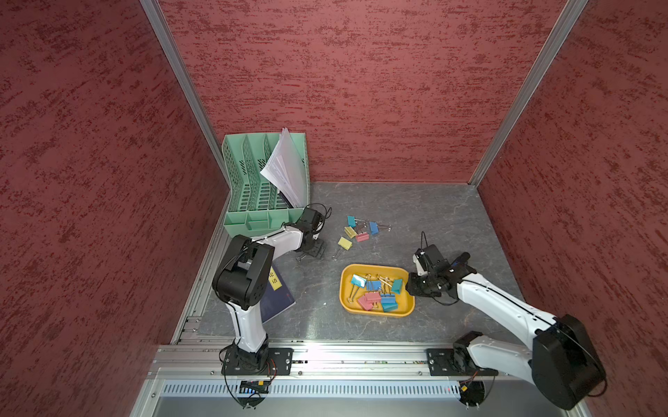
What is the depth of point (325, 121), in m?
1.005
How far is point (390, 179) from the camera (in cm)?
125.8
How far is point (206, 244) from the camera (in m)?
1.055
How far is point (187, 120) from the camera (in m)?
0.917
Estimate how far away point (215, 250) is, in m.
1.021
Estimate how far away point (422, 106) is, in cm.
95.8
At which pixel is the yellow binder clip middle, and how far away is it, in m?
(344, 243), 1.005 m
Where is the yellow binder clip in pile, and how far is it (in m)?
(349, 231), 1.034 m
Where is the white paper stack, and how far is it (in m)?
(286, 169), 0.961 m
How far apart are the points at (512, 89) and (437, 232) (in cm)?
59.6
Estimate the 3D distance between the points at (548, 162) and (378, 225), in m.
0.622
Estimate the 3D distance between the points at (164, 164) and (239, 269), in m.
0.507
